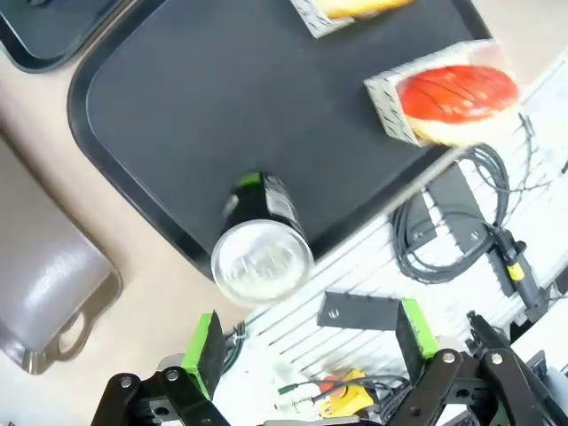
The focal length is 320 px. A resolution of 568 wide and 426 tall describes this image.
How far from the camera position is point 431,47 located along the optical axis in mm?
229

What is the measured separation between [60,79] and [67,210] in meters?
0.122

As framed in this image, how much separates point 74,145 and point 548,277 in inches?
34.45

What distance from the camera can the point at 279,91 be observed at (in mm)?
238

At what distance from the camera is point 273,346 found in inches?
20.56

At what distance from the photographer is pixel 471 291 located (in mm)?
527

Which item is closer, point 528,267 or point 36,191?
point 36,191

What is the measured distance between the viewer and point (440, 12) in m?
0.215

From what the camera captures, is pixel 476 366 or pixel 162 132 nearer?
pixel 476 366

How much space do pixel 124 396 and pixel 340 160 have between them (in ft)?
0.754

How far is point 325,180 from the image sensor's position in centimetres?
26.9

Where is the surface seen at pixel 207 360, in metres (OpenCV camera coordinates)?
(-0.030, 0.056, 0.115)

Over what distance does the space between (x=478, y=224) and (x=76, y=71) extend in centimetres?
56.4

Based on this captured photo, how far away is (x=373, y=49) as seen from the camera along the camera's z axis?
229 millimetres

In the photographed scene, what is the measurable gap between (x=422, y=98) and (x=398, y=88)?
0.070 feet

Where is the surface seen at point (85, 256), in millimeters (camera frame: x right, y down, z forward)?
(-196, 38, 275)

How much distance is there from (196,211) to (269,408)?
0.384 metres

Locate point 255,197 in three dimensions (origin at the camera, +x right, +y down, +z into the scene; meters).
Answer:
(-0.017, -0.012, 0.194)

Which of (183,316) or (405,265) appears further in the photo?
(405,265)

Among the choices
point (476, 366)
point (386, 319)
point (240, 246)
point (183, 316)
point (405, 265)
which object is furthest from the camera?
point (386, 319)

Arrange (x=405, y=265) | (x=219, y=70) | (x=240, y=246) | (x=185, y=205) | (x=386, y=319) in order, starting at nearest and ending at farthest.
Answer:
(x=240, y=246)
(x=219, y=70)
(x=185, y=205)
(x=405, y=265)
(x=386, y=319)

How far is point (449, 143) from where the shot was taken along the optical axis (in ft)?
0.613

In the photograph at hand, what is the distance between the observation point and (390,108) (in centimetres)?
21.6
